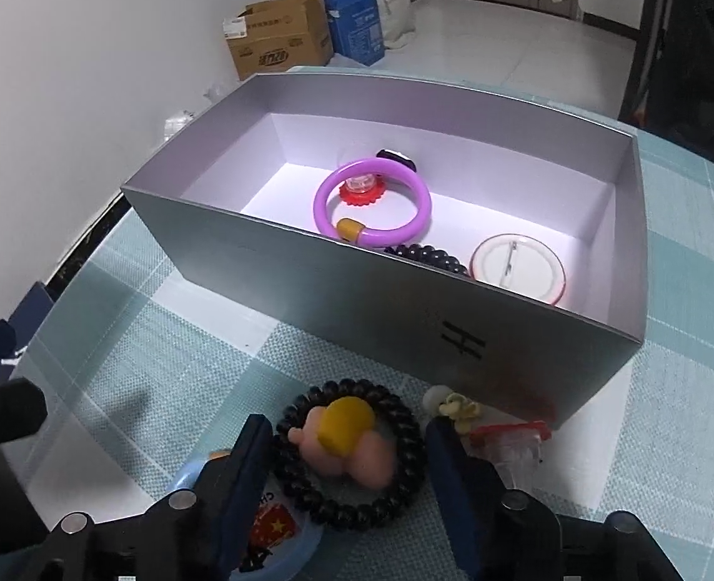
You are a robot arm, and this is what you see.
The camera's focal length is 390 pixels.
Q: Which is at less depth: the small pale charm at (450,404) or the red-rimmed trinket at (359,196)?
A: the small pale charm
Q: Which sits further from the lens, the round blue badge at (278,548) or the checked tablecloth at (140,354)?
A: the checked tablecloth
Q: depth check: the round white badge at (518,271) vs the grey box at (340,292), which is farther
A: the round white badge
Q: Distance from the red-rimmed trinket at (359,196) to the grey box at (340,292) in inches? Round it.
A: 4 in
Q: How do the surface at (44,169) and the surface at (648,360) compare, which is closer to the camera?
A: the surface at (648,360)
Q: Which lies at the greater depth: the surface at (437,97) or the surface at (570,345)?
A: the surface at (437,97)
